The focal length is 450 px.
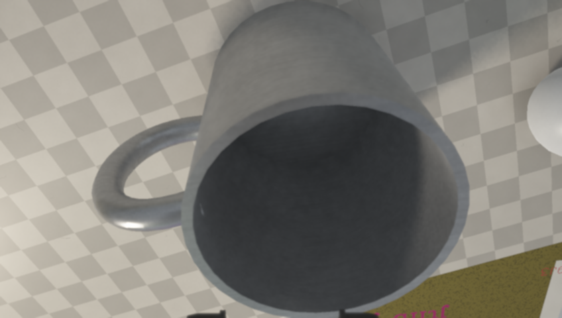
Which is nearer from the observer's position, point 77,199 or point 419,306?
point 77,199

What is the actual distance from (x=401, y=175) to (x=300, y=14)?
0.067 m

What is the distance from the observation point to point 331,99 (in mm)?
99

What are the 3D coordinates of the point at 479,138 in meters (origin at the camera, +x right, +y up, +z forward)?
(0.094, 0.010, 0.211)

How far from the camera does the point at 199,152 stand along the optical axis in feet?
0.364

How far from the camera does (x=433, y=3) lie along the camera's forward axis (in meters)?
0.177

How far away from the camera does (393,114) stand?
0.102 metres

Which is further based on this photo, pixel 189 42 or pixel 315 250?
pixel 189 42

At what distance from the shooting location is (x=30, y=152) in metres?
0.204

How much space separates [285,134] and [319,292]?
0.260 feet

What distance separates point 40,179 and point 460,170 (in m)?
0.189

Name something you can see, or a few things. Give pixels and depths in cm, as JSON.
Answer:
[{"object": "mug", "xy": [304, 172], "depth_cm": 20.3}]

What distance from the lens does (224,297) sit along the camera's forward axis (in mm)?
261

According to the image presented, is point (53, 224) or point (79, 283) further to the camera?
point (79, 283)

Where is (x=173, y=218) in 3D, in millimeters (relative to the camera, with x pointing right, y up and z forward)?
(-31, -17, 129)

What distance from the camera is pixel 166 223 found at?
0.129 m

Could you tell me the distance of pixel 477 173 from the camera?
0.222 m

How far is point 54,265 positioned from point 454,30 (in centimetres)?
23.2
